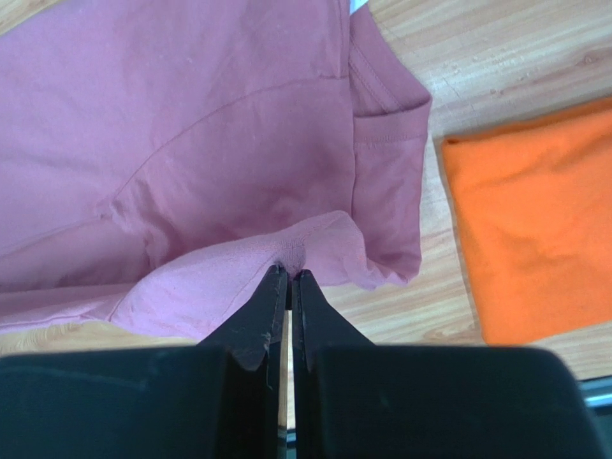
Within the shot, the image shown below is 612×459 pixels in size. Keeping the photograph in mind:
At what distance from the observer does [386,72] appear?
0.947 ft

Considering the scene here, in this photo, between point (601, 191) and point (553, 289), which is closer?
point (601, 191)

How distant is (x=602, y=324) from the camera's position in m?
0.337

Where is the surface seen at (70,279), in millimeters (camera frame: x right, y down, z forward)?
(-230, 49, 391)

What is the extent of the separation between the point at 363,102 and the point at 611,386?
318mm

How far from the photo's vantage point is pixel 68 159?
34.7 centimetres

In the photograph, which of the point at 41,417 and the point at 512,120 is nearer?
the point at 41,417

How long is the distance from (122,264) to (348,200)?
218mm

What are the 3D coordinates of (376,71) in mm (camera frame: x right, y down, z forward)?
(49, -111, 290)

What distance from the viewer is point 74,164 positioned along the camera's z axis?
1.141 feet

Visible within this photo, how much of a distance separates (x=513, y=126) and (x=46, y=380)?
1.012ft

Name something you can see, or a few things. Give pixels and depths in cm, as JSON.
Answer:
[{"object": "pink t-shirt", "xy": [130, 143], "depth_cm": 33.5}]

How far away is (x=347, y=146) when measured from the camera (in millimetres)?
305

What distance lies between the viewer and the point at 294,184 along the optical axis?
325 millimetres

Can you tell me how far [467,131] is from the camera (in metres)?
0.298

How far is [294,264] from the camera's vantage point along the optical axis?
0.146 metres

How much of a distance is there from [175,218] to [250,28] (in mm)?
164
